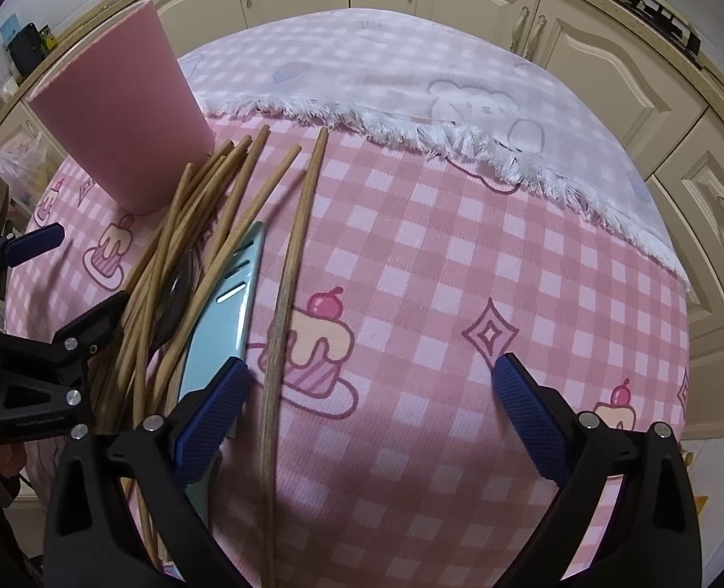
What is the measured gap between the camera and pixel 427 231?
137 millimetres

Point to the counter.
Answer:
(698, 73)

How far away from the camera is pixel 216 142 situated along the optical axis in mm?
163

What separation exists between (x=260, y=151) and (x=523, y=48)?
70.4 cm

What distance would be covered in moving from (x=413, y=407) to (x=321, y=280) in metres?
0.065

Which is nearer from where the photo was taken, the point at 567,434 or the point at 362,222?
the point at 567,434

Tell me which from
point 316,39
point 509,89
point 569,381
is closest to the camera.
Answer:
point 569,381

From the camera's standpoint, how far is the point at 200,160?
151 millimetres

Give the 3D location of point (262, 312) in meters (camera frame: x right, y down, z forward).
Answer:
(-0.043, 0.008, 0.128)

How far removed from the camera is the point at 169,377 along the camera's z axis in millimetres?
114

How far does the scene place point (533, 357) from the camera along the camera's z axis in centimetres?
11.7

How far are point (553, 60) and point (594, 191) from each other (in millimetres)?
584

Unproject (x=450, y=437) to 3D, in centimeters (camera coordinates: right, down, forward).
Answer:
(3.5, 5.8, 10.9)

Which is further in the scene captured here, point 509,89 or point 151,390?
point 509,89

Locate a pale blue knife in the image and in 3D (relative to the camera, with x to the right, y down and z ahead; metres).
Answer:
(227, 308), at (-0.058, 0.007, 0.124)

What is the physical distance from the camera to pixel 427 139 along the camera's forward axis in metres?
0.149

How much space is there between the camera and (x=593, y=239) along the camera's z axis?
13.3cm

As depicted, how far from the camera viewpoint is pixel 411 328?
4.89 inches

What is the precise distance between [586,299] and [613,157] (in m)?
0.127
